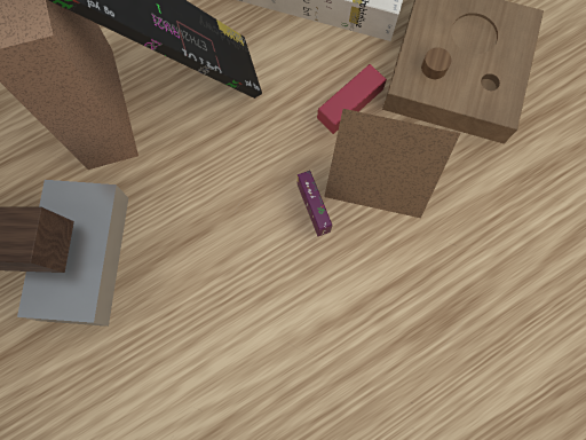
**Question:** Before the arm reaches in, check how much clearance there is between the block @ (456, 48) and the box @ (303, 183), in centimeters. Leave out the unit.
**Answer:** 9.4

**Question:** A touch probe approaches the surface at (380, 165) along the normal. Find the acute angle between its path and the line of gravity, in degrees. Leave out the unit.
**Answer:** 70

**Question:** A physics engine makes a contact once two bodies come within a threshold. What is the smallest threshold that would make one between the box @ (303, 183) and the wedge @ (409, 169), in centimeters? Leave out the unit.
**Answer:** 0.6

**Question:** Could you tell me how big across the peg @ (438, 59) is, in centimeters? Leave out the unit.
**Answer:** 2.2

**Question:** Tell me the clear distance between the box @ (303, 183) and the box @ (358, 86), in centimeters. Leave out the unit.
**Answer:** 4.8

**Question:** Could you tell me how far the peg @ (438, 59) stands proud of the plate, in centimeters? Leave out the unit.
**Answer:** 1.4

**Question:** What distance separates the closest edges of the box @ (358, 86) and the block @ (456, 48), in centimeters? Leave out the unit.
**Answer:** 0.4

